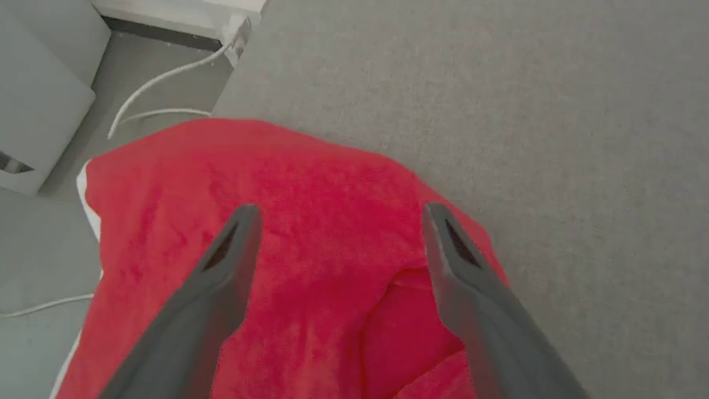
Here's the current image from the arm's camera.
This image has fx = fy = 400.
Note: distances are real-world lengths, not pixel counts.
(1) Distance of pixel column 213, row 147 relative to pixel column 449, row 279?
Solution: 17.9 cm
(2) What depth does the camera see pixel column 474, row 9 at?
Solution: 27.6 cm
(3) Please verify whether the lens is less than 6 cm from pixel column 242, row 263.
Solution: no
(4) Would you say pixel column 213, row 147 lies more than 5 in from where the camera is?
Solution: yes
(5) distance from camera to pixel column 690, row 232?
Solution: 18.9 cm
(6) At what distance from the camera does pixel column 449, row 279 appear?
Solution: 8.2 cm
